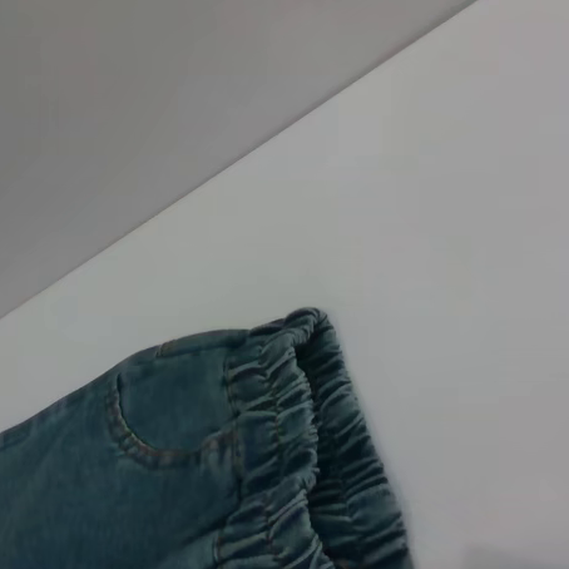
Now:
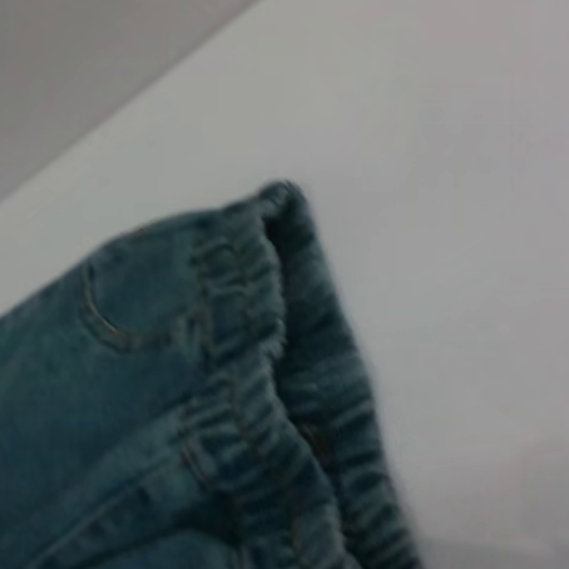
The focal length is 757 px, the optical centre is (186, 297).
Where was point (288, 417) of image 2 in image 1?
[325, 553]
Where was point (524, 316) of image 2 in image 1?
[552, 461]
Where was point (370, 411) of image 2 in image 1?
[404, 545]
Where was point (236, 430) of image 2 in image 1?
[273, 563]
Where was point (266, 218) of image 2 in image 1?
[296, 345]
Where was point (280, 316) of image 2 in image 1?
[312, 445]
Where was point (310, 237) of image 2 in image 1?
[338, 363]
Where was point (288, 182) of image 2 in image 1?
[316, 310]
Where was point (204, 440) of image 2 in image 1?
out of view
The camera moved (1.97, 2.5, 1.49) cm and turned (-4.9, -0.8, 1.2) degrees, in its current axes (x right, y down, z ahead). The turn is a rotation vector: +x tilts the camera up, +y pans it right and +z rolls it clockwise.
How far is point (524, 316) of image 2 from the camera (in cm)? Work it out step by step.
Same point in image 1: (552, 461)
Lens distortion: small
Without the rotation = (552, 461) rotated by (4.9, 0.8, -1.2) degrees = (562, 387)
Disparity in y = 387 − 316 = 71 px
Pixels from centre = 387 − 297 = 90 px
Depth = (focal length × move down − pixels from centre × move ahead) / disparity = (757 × 2.5 − 90 × 1.49) / 71 = (1892.5 − 134.1) / 71 = 1758.4 / 71 = 24.8 cm
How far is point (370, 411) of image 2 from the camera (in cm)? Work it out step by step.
Same point in image 1: (404, 545)
Lens distortion: small
Without the rotation = (404, 545) rotated by (4.9, 0.8, -1.2) degrees = (415, 471)
Disparity in y = 471 − 411 = 60 px
Pixels from centre = 471 − 297 = 174 px
Depth = (focal length × move down − pixels from centre × move ahead) / disparity = (757 × 2.5 − 174 × 1.49) / 60 = (1892.5 − 259.26) / 60 = 1633.24 / 60 = 27.2 cm
